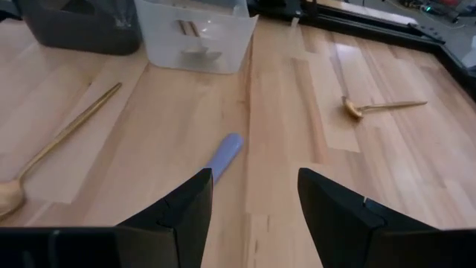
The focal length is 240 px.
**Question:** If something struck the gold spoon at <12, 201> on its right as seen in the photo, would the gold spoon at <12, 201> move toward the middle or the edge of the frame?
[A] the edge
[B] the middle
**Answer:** [A] the edge

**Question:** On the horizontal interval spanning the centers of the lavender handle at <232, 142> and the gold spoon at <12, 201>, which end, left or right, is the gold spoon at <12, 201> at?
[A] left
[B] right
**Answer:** [A] left

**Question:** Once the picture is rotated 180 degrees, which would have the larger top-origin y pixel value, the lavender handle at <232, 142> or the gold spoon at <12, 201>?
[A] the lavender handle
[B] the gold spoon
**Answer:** [A] the lavender handle

